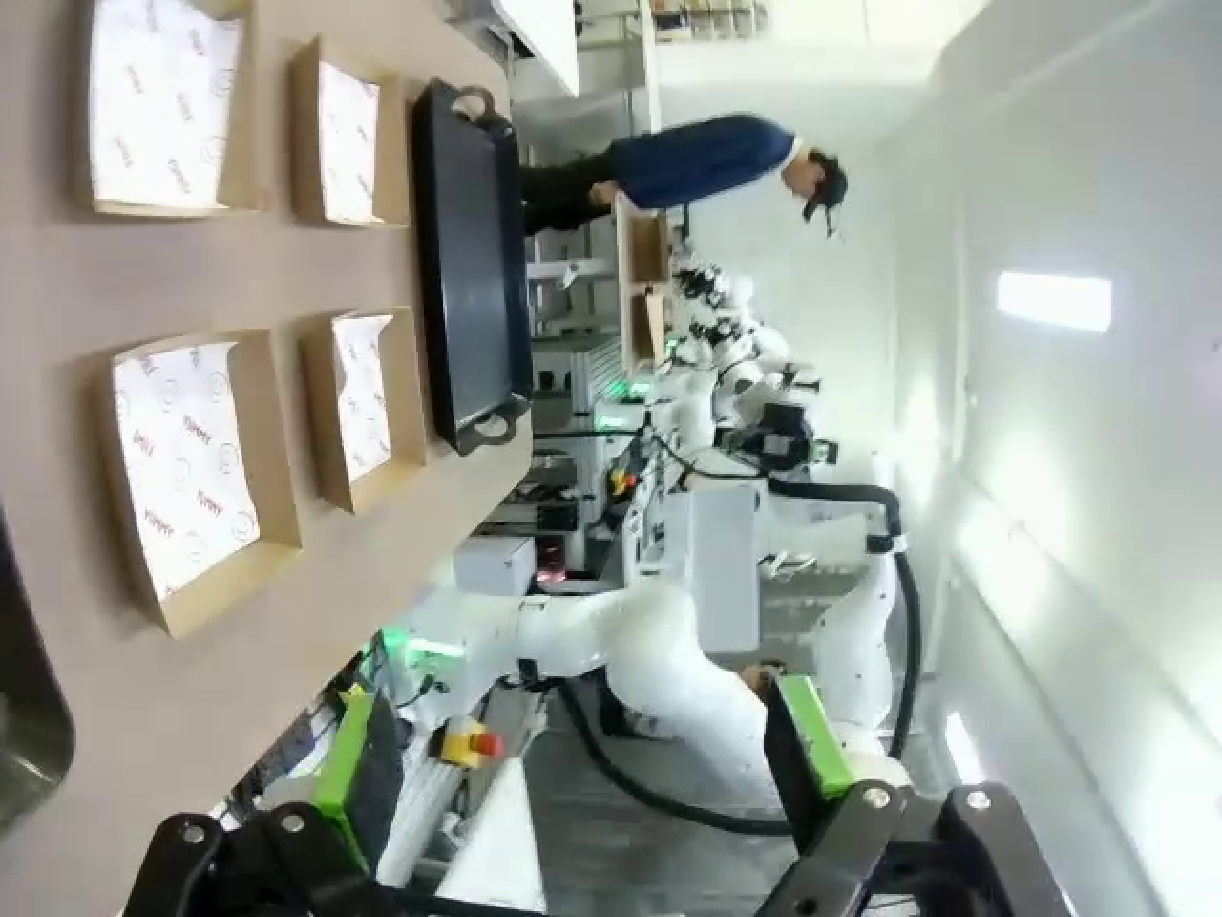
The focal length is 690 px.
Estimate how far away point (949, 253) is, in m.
3.87
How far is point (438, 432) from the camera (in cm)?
70.8
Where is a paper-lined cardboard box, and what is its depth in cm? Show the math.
Position in the image: (363, 373)
Opposite edges: (355, 311), (377, 501)
Apparent span = sqrt((377 - 355)^2 + (501 - 311)^2) = 191 px
Real span: about 15.3 cm
Depth = focal length * real span / apparent span = 690 * 15.3 / 191 = 55.3 cm
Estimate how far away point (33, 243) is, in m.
0.23
